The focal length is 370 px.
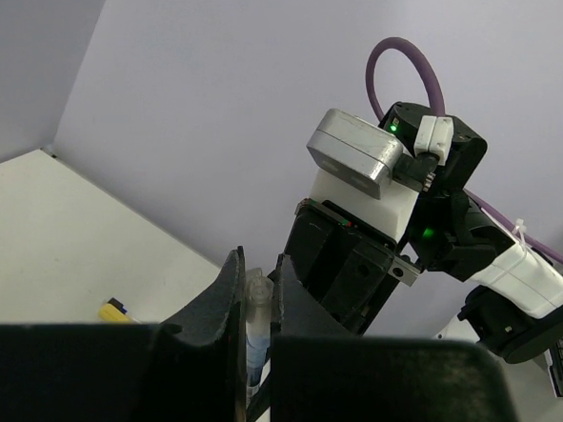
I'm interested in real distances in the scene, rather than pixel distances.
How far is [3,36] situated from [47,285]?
359 mm

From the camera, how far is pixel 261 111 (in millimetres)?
715

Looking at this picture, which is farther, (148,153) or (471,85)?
(148,153)

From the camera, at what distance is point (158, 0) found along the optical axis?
2.152 feet

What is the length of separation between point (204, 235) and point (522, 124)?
67.0cm

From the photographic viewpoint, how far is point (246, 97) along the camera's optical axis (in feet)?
2.319

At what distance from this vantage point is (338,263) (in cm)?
21.4

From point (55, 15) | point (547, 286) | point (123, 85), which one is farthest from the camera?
point (123, 85)

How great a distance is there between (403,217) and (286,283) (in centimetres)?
12.0

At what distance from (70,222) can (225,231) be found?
307mm

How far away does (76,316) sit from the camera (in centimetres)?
54.8

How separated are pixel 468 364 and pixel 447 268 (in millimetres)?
300

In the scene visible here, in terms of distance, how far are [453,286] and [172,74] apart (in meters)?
0.736

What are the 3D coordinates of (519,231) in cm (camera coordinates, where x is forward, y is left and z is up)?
(37.1, -23.9, -2.0)

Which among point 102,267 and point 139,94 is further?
point 139,94

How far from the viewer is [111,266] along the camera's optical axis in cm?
65.1

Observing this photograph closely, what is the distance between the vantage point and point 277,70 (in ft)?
2.227

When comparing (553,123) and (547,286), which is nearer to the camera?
(547,286)

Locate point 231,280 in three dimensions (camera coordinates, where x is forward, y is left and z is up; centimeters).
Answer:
(10.8, 1.5, -2.0)

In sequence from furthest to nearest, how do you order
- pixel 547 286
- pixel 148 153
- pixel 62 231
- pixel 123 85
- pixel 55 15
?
pixel 148 153, pixel 123 85, pixel 62 231, pixel 55 15, pixel 547 286

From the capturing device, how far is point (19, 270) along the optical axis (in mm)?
548

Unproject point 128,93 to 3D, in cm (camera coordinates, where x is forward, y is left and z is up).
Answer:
(73.5, 30.3, 23.1)

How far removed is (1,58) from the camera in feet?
1.769
